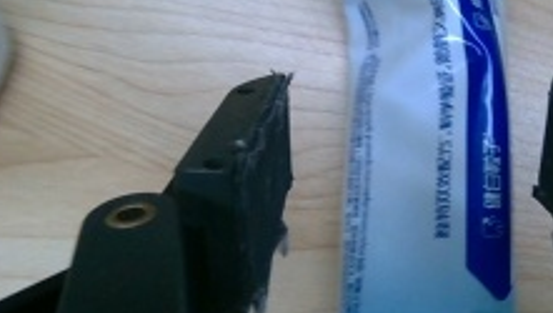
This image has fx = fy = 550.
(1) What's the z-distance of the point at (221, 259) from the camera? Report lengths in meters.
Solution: 0.080 meters
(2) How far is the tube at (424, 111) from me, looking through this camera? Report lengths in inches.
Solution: 4.8 inches
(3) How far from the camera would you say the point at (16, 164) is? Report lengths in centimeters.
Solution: 16.5 centimeters
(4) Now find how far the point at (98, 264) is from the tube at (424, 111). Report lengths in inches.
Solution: 3.2 inches
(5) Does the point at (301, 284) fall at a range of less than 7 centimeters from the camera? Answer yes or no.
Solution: no
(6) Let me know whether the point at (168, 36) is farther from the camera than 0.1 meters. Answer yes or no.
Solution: yes
